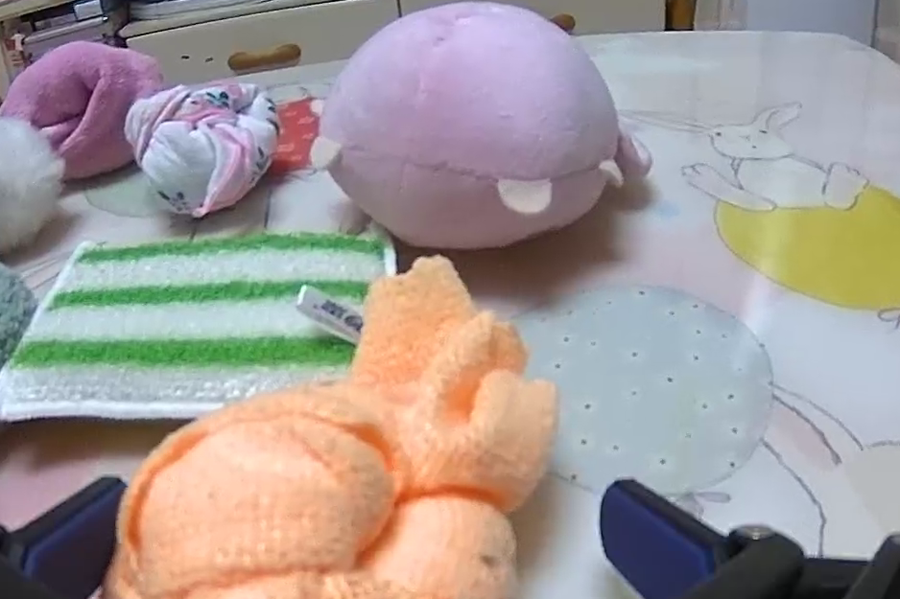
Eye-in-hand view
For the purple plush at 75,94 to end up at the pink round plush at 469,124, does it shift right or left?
right

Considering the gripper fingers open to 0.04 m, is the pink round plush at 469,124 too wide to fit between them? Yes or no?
yes

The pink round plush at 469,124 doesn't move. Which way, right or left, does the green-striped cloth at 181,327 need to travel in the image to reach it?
right

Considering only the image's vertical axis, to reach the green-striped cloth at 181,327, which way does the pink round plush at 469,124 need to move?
down

